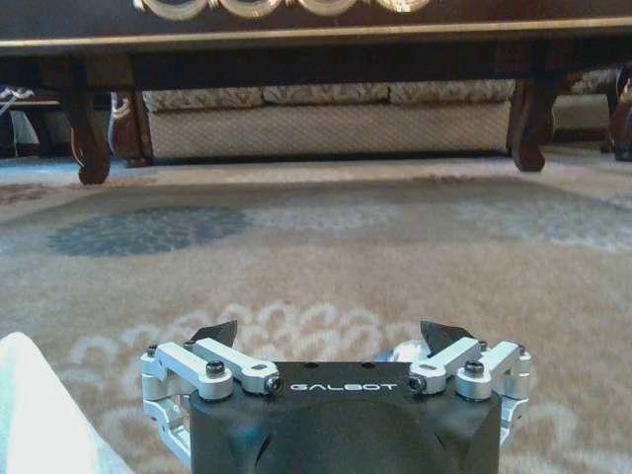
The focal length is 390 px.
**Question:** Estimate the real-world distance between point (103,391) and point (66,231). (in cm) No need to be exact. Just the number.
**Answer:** 58

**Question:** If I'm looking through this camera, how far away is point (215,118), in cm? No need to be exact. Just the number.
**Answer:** 181

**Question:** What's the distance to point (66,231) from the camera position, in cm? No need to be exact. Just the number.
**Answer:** 75

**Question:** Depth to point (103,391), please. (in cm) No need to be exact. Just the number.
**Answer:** 29

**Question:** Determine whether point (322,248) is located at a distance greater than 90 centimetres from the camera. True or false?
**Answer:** false

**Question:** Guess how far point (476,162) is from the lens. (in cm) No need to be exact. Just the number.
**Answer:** 165

